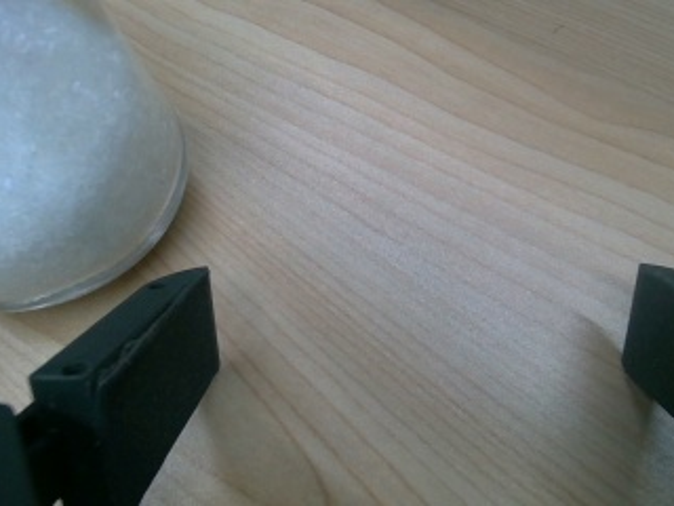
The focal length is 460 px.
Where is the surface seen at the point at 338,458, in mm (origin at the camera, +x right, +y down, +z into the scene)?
(1, 54, 120)

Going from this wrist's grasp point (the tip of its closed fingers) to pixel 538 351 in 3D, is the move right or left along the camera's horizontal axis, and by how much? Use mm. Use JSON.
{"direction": "right", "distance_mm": 40}

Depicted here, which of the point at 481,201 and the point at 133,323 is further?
the point at 481,201

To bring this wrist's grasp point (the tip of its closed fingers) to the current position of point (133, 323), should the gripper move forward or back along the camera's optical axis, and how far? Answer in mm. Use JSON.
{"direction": "back", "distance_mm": 37}

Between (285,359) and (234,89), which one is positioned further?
(234,89)

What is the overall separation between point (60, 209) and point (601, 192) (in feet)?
0.54

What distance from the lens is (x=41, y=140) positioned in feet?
0.38

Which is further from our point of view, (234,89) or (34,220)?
(234,89)

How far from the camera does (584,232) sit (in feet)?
0.47

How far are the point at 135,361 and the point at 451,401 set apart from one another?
0.09m

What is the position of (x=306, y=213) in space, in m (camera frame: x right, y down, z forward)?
(-0.010, -0.013, 0.158)

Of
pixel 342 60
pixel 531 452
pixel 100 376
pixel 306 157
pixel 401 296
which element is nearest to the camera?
pixel 100 376

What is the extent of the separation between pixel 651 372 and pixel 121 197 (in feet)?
0.46

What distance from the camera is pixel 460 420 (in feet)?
0.40

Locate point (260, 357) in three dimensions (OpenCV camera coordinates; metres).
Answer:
(-0.022, 0.030, 0.135)

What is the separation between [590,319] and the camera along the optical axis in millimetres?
130

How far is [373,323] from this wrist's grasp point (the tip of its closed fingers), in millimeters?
30

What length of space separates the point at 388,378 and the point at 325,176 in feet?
0.25

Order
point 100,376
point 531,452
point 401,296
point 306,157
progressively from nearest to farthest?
1. point 100,376
2. point 531,452
3. point 401,296
4. point 306,157

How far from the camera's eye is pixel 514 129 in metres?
0.17

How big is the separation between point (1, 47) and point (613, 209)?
0.17 m

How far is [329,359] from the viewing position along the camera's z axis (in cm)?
13.3

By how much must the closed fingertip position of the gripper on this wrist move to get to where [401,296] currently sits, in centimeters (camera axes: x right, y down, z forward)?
(0.2, 0.7, 2.9)

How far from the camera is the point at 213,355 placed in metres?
0.10

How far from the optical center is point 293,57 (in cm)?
19.7

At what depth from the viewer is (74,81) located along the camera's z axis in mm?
118

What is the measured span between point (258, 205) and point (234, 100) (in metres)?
0.05
